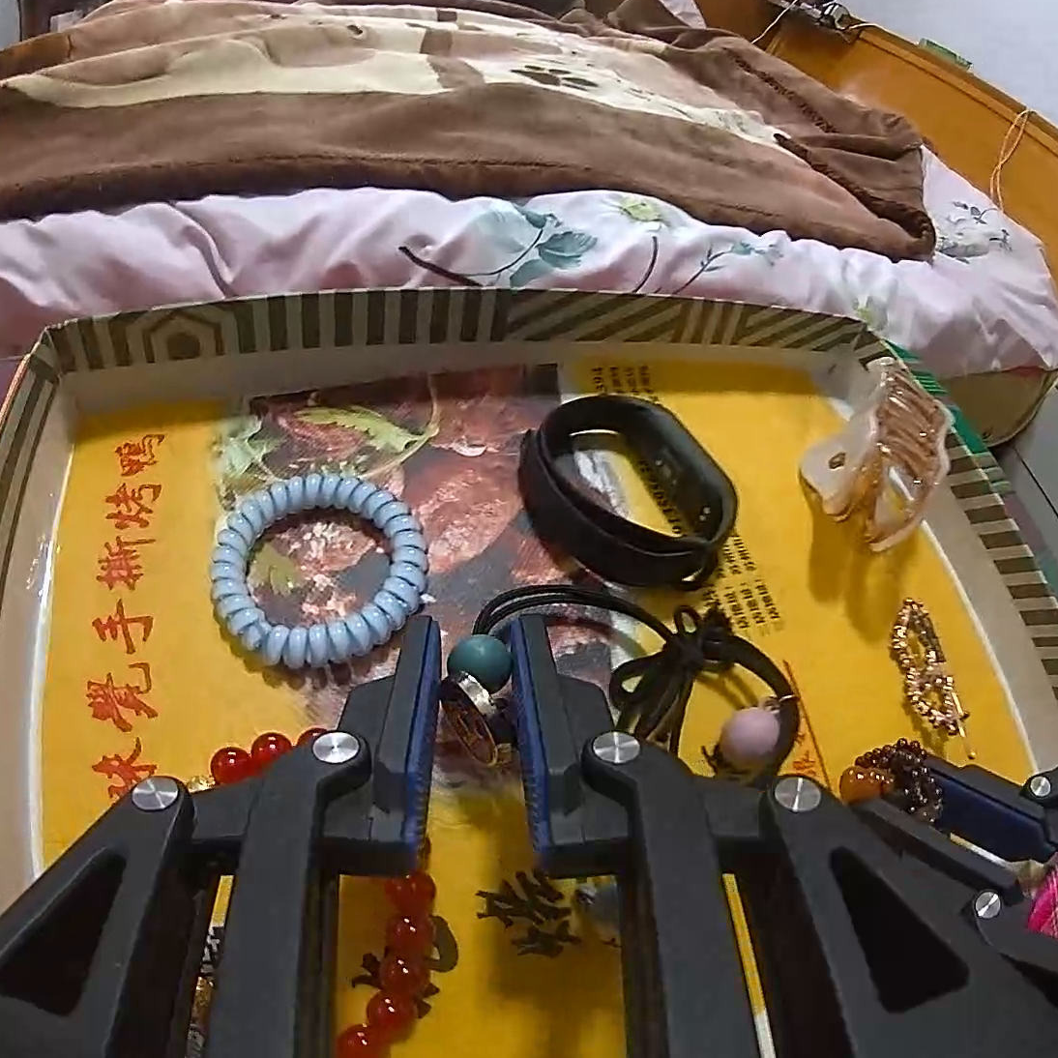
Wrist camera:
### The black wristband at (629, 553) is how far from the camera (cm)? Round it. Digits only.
15

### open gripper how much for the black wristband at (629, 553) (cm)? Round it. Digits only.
6

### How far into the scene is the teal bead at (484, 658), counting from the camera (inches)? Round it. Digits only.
4

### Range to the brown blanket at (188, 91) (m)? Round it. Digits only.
0.49

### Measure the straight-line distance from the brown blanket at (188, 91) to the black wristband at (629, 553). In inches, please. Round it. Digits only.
26

